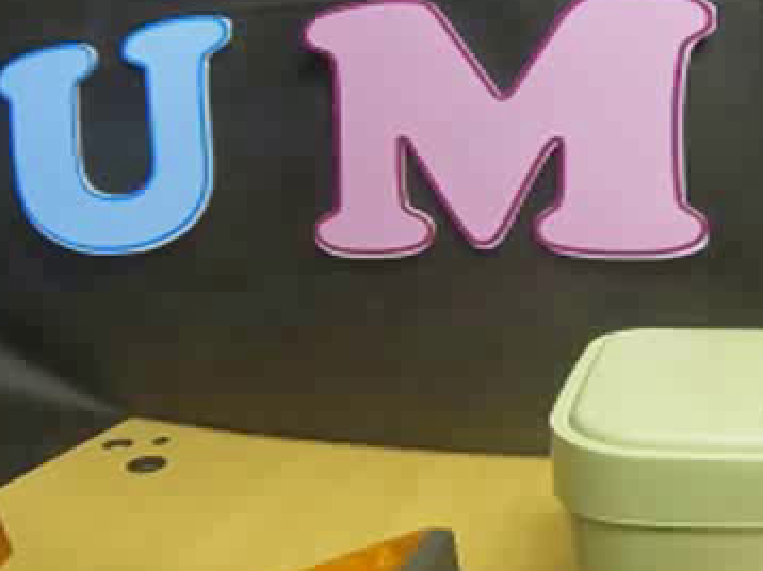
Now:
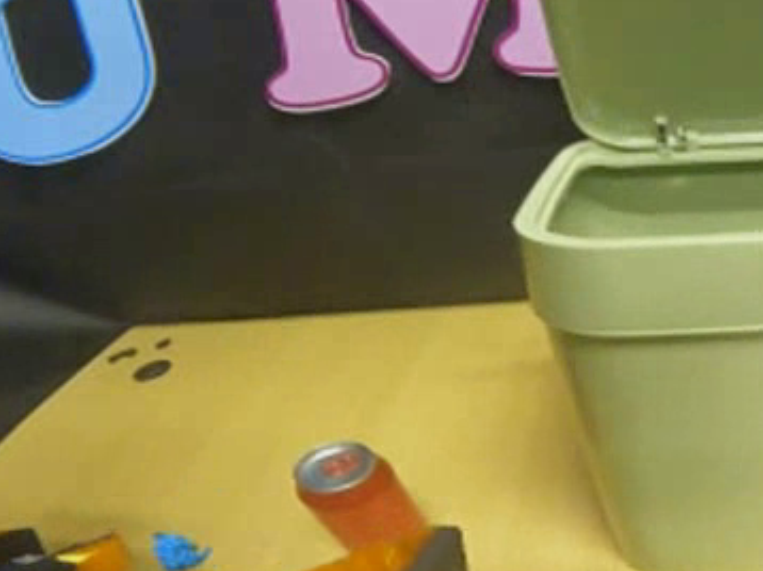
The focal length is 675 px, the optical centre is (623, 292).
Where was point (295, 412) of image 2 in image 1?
[284, 526]
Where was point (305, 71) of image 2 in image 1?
[356, 217]
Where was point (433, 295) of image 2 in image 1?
[437, 439]
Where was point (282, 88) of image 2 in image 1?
[330, 230]
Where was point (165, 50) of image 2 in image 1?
[225, 165]
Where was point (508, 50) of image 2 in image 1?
[548, 226]
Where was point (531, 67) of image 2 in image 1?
[567, 246]
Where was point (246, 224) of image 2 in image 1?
[268, 343]
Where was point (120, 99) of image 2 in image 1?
[174, 206]
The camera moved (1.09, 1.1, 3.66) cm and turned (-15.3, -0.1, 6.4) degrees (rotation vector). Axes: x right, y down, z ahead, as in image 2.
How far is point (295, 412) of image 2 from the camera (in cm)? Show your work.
Match in image 1: (284, 526)
Lens distortion: too large to triangulate
Depth by eye ~ 63.2 cm
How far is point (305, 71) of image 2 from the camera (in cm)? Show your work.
Match in image 1: (356, 217)
Lens distortion: too large to triangulate
Depth by eye ~ 54.0 cm
